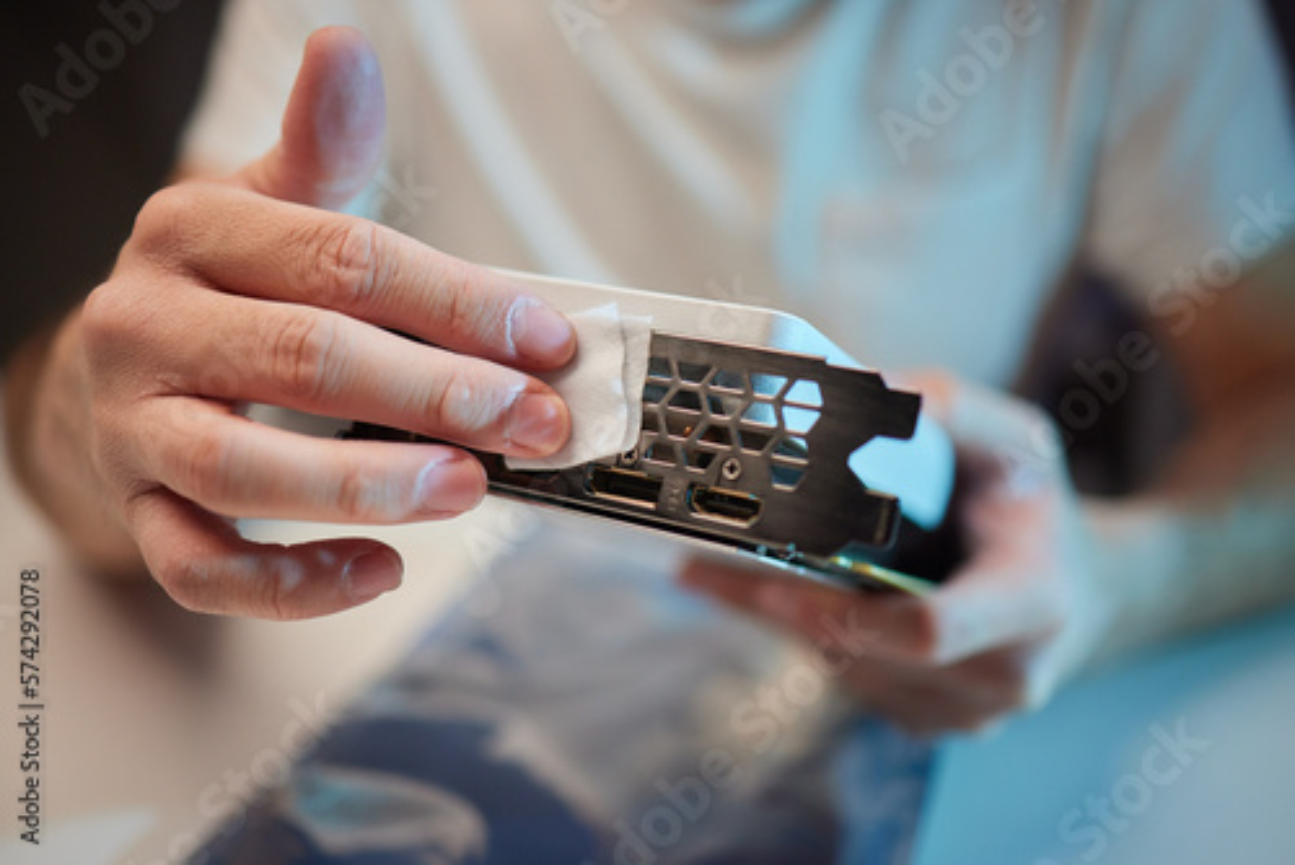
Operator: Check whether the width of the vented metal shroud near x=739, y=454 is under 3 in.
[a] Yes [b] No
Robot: a
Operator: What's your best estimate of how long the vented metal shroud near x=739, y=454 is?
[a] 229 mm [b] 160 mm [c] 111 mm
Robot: c
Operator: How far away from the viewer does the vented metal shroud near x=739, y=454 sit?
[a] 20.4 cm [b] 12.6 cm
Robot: a
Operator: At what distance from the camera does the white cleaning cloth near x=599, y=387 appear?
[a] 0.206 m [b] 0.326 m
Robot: a
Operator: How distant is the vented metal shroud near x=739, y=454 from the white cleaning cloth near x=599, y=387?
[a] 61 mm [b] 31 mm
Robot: b
